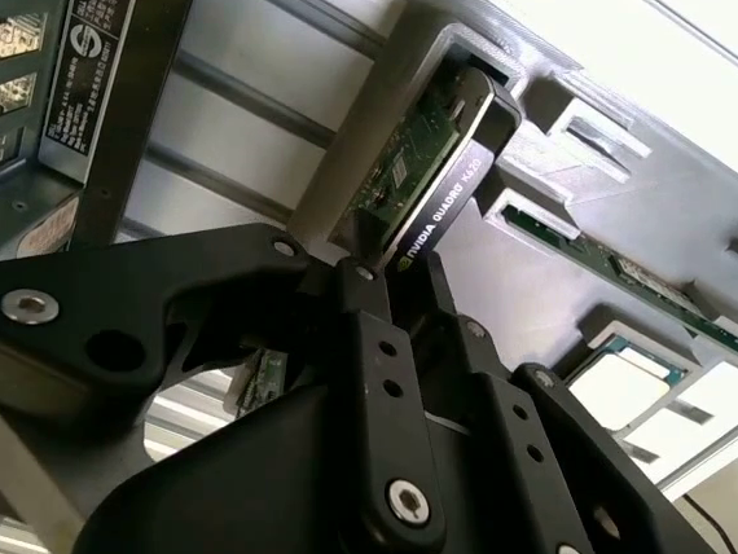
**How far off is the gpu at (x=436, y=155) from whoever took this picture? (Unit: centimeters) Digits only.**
13.4

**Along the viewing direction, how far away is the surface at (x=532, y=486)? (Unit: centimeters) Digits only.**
7.4

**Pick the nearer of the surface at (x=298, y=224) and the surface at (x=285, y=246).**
surface at (x=285, y=246)

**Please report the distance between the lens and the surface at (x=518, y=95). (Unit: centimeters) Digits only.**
18.6

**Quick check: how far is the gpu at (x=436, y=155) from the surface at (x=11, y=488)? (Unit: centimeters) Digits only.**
11.1

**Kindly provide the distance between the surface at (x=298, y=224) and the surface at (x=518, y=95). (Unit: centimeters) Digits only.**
9.9

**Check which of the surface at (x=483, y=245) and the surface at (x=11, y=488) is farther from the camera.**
surface at (x=483, y=245)

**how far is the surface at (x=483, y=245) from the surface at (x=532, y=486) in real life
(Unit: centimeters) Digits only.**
15.5

